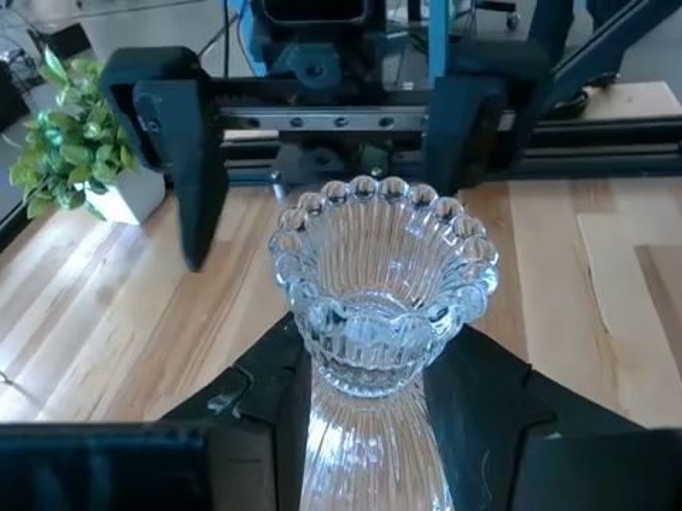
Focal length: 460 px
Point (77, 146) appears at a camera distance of 40.9 cm.
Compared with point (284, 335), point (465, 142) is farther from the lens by 9.4 cm.
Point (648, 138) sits 46.4 cm from the camera.
